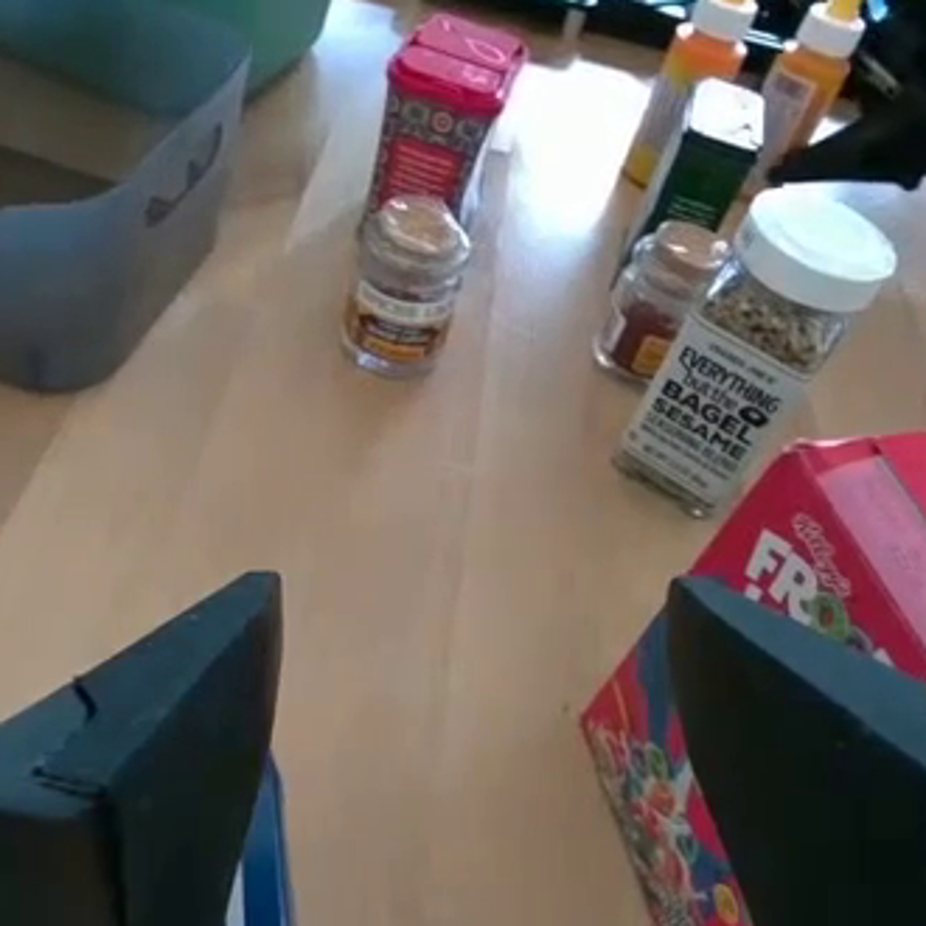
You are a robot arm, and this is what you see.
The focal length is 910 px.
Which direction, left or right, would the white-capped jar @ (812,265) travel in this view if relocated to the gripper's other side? Left
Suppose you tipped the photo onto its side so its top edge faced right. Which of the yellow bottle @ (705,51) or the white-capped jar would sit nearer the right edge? The yellow bottle
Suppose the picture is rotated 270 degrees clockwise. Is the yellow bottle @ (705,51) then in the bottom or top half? Top
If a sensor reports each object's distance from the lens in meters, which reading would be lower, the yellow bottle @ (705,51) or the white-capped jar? The white-capped jar
